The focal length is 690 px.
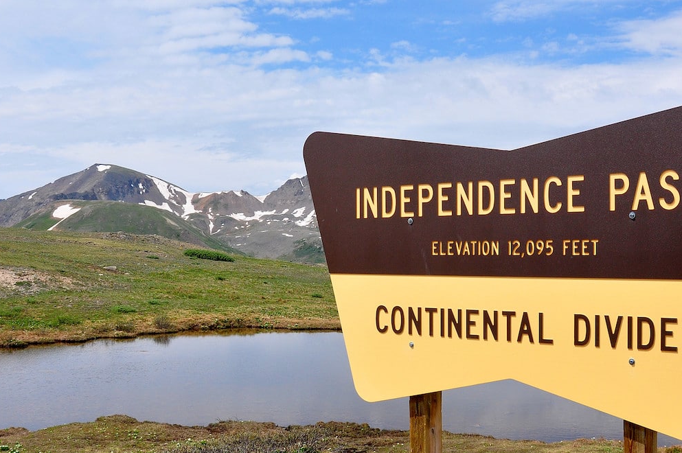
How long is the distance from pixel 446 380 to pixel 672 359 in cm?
206

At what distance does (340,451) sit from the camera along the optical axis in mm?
16417

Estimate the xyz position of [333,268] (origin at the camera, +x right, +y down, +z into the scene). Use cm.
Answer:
(-8, 45, 744)

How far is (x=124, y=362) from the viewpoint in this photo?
31.2 metres

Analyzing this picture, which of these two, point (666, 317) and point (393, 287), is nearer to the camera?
point (666, 317)

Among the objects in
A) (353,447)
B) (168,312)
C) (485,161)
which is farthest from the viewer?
(168,312)

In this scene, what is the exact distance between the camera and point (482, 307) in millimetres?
6375

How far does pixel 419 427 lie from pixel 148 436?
13448 millimetres

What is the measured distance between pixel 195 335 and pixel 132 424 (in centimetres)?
2094

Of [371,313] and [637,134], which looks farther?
[371,313]

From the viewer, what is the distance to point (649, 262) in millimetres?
5396

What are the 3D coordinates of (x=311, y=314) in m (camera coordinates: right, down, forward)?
(-2.08, 6.20, 48.51)

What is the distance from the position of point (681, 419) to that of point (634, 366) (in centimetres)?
51

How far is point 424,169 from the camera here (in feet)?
22.5

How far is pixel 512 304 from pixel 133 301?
44330mm

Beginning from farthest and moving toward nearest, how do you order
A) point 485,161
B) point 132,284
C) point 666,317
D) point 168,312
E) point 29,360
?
1. point 132,284
2. point 168,312
3. point 29,360
4. point 485,161
5. point 666,317

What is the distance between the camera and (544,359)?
19.4 ft

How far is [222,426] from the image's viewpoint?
1971 cm

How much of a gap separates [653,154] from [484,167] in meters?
1.51

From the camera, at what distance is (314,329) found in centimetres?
4390

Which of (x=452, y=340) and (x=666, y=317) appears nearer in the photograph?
(x=666, y=317)

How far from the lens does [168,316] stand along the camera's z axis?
1740 inches

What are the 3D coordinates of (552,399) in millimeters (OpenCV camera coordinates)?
(7465, 6107, 24166)
